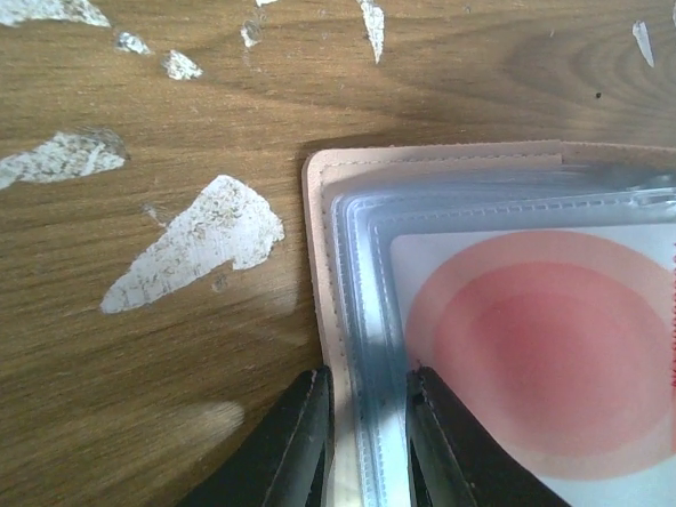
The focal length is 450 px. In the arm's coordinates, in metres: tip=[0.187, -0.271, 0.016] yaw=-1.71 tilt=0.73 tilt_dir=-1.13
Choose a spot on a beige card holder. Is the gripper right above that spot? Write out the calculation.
Beige card holder: pixel (336, 172)
Where the gripper would land: (367, 398)
Error right in the image ≈ -0.003 m
Error up in the image ≈ 0.048 m
Image right, in the arm's axes = (cos(yaw), sin(yaw)) = (cos(-1.71), sin(-1.71)) = (-0.139, -0.990)
Image up, in the arm's axes = (-sin(yaw), cos(yaw)) = (0.990, -0.139)
Move = error right × image right + error up × image up = -0.003 × (-0.139, -0.990) + 0.048 × (0.990, -0.139) = (0.048, -0.004) m
Target = tip + move = (0.187, -0.271) + (0.048, -0.004) = (0.235, -0.275) m
Distance to move = √(0.048² + (-0.004)²) = 0.048 m
Lined up (within 0.02 m)? 0.048 ≥ 0.02, so no
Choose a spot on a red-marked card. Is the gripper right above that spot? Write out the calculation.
Red-marked card: pixel (574, 336)
Where the gripper would land: (367, 398)
Error right in the image ≈ 0.023 m
Error up in the image ≈ 0.016 m
Image right, in the arm's axes = (cos(yaw), sin(yaw)) = (cos(-1.71), sin(-1.71)) = (-0.139, -0.990)
Image up, in the arm's axes = (-sin(yaw), cos(yaw)) = (0.990, -0.139)
Move = error right × image right + error up × image up = 0.023 × (-0.139, -0.990) + 0.016 × (0.990, -0.139) = (0.013, -0.025) m
Target = tip + move = (0.187, -0.271) + (0.013, -0.025) = (0.200, -0.296) m
Distance to move = √(0.013² + (-0.025)²) = 0.028 m
Lined up (within 0.02 m)? 0.028 ≥ 0.02, so no
